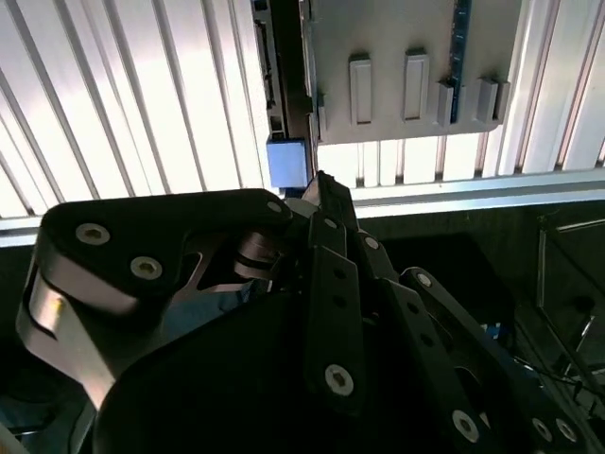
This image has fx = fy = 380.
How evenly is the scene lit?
The lighting is uneven, with the ridged metal surface very bright and the lower part of the picture in deep shadow.

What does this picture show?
A dark robotic gripper reaches toward a small blue block beside a grey plate with raised slots, on a bright ridged metal surface.

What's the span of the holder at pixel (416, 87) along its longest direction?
0.055 m.

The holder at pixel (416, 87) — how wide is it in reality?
0.019 m.

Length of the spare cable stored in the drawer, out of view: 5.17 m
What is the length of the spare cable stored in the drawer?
5.17 m

